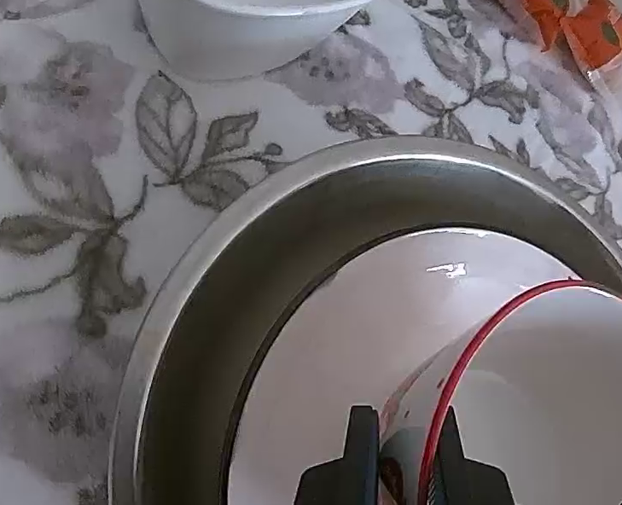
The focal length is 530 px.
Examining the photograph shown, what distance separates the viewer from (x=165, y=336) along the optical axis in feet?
0.42

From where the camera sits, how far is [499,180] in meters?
0.18

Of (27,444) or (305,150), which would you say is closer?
(27,444)

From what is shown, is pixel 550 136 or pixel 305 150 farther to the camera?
pixel 550 136

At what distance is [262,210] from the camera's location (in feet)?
0.48

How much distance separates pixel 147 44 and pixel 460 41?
184mm

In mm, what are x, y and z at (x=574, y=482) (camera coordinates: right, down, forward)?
(90, 80, 153)

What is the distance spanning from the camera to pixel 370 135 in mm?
247

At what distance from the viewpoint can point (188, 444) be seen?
0.400ft

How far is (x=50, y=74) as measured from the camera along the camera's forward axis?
0.640 feet

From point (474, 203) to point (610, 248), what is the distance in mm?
73

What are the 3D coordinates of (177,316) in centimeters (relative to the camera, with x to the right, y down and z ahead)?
(-3.4, 1.6, 13.0)

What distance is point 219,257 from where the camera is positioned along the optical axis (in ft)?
0.46

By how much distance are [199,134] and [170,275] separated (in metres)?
0.10

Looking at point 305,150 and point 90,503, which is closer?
point 90,503

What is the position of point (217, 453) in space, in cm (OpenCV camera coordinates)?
(-2.5, 4.9, 12.3)

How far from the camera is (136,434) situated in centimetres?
11.7

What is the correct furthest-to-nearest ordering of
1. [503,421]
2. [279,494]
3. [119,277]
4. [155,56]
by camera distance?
[155,56], [119,277], [503,421], [279,494]

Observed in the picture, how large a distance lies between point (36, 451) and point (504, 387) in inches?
6.34

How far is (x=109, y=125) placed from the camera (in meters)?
0.20

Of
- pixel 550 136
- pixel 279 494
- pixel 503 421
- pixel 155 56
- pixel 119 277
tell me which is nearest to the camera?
pixel 279 494

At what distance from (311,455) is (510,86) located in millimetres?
247

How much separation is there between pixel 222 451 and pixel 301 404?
3.1cm
